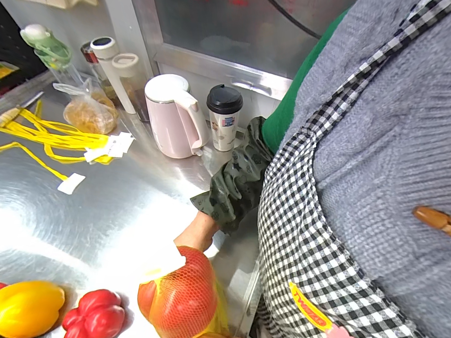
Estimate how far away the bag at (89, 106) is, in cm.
67.1
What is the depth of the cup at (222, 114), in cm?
56.1
